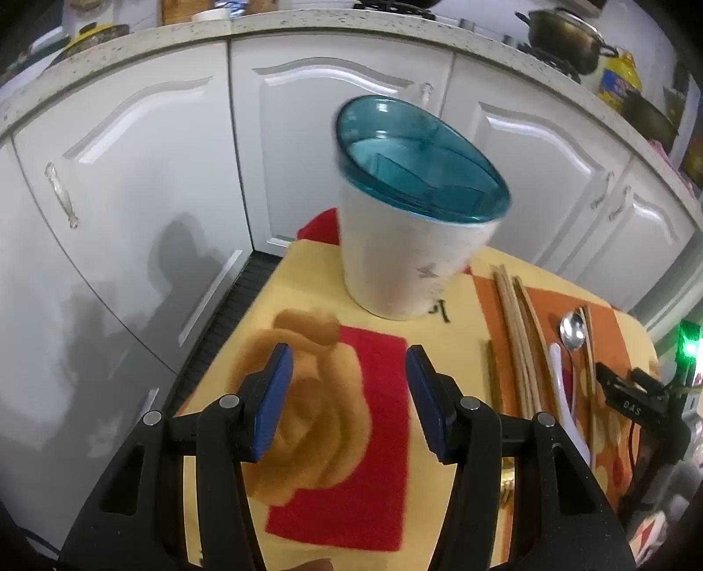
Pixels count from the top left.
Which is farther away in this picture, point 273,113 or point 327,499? Point 273,113.
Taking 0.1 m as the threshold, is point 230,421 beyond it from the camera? No.
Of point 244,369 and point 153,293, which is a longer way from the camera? Point 153,293.
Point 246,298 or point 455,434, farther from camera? Point 246,298.
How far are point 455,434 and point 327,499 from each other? Around 0.115 m.
